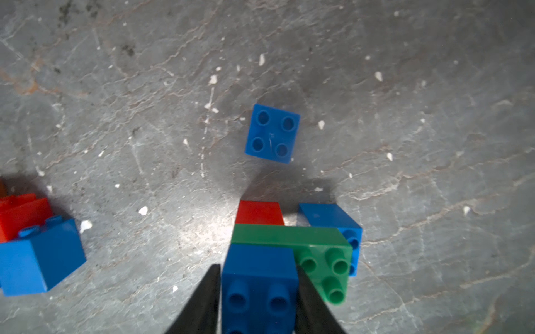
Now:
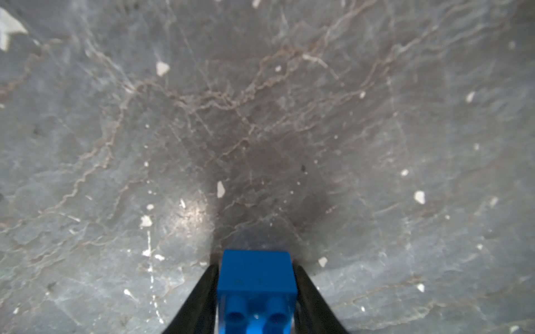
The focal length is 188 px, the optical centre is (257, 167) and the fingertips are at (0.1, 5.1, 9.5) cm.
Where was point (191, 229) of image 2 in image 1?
[239, 88]
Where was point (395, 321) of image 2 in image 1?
[375, 191]
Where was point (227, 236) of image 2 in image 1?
[261, 95]
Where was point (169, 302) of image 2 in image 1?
[212, 154]
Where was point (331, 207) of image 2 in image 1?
[326, 78]
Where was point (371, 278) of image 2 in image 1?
[354, 143]
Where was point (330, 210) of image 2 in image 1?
[326, 81]
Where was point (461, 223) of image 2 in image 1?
[407, 99]
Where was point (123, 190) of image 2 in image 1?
[205, 55]
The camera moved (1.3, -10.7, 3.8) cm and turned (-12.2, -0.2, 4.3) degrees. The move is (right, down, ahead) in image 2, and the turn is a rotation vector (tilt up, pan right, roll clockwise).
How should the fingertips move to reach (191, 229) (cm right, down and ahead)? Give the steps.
In image 1: (239, 88)
Lens distortion: small
With the camera's turn undone = (239, 88) rotated by (12.2, 0.2, -4.3) degrees = (229, 37)
Parallax in y = 37 - 229 = -192 px
Pixels from centre = 37 - 167 = -130 px
Depth = (focal length * move down - pixels from centre * move ahead) / parallax = (188 * (-10.7) - (-130) * 3.8) / (-192) = (-2011.6 - (-494)) / (-192) = -1517.6 / (-192) = 7.9 cm
Right of the camera = (x - centre x) * depth / focal length = (191 - 257) * 7.9 / 188 = -2.8 cm
Down from the camera = (y - centre y) * depth / focal length = (229 - 167) * 7.9 / 188 = 2.6 cm
From the fingertips = (right, down, depth) - fingertips = (-2.8, 2.6, 7.9) - (0.1, 5.1, 9.5) = (-2.9, -2.5, -1.6) cm
Would closing now pinch that exact spot? no
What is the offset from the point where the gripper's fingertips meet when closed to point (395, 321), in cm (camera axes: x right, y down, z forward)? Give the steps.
In image 1: (375, 191)
Lens distortion: small
With the camera's turn undone = (375, 191) rotated by (12.2, 0.2, -4.3) degrees = (376, 142)
Parallax in y = 142 - 321 = -179 px
Pixels from centre = 142 - 167 = -25 px
Depth = (focal length * move down - pixels from centre * move ahead) / parallax = (188 * (-10.7) - (-25) * 3.8) / (-179) = (-2011.6 - (-95)) / (-179) = -1916.6 / (-179) = 10.7 cm
Right of the camera ~ 7.9 cm
Down from the camera ~ 8.2 cm
From the fingertips = (right, down, depth) - fingertips = (7.9, 8.2, 10.7) - (0.1, 5.1, 9.5) = (7.8, 3.1, 1.2) cm
Would closing now pinch that exact spot? no
